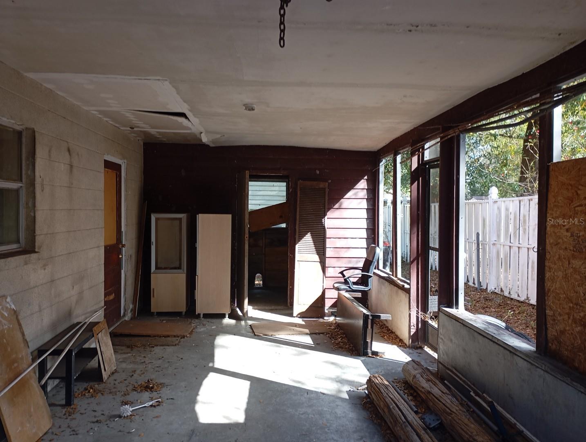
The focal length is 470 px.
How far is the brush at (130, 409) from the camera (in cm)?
362.2
